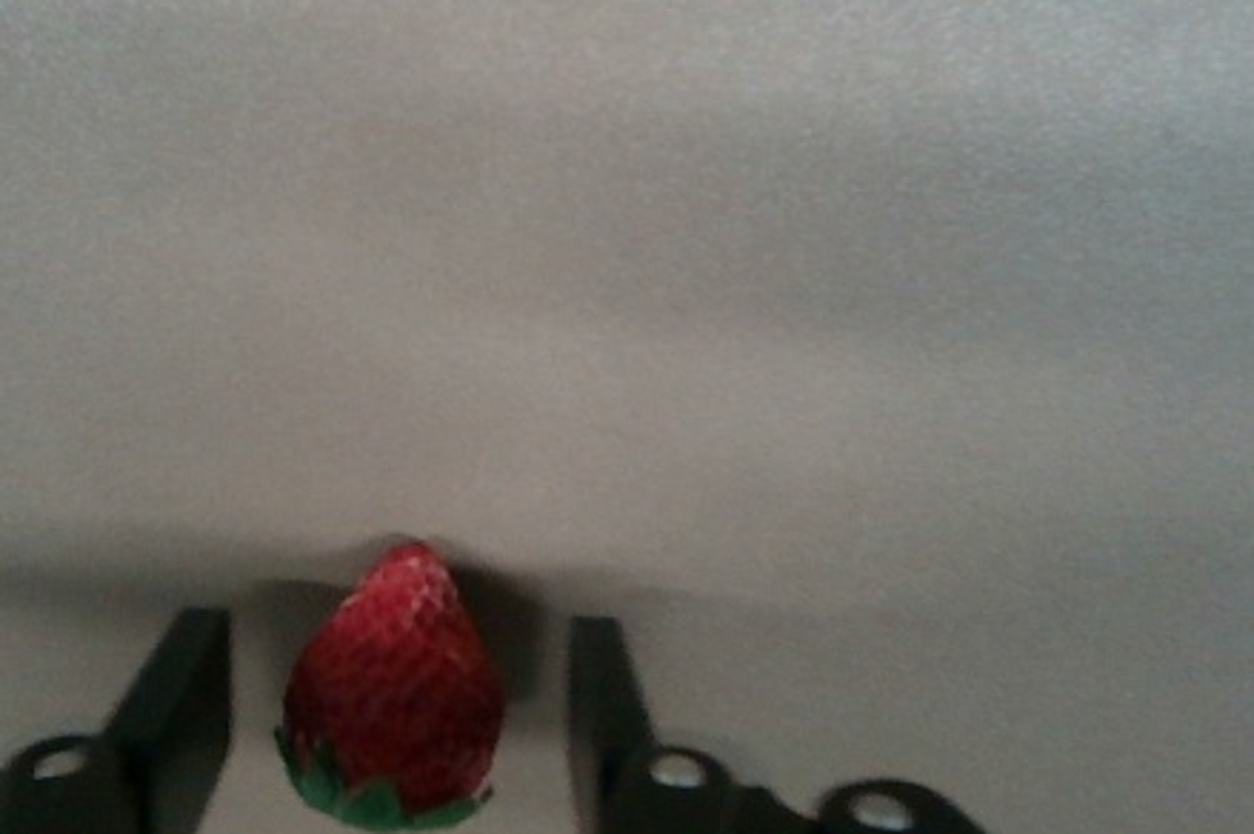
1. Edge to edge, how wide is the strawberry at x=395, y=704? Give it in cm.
about 3.0 cm
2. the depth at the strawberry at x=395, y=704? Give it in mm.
about 140 mm
